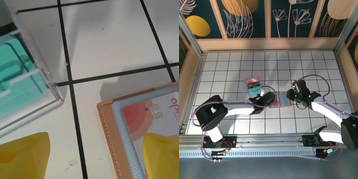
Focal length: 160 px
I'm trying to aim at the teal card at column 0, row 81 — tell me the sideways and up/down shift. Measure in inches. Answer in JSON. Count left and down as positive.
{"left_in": 2.8, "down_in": -0.8}
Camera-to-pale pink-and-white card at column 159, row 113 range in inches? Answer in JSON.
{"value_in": 5.4}
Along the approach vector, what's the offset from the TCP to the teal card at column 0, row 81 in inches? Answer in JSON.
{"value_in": 1.5}
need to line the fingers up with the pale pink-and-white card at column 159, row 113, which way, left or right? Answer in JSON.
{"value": "right"}
